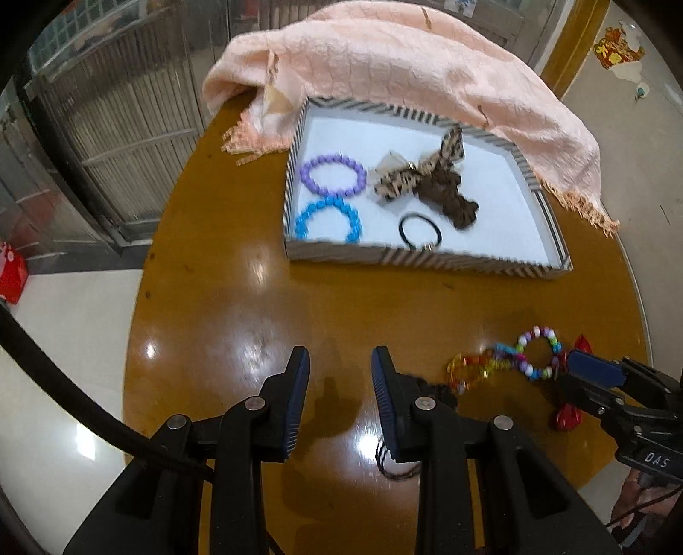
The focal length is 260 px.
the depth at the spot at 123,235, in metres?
Maybe 1.004 m.

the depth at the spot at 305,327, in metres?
Maybe 0.203 m.

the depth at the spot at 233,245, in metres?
Maybe 0.224 m.

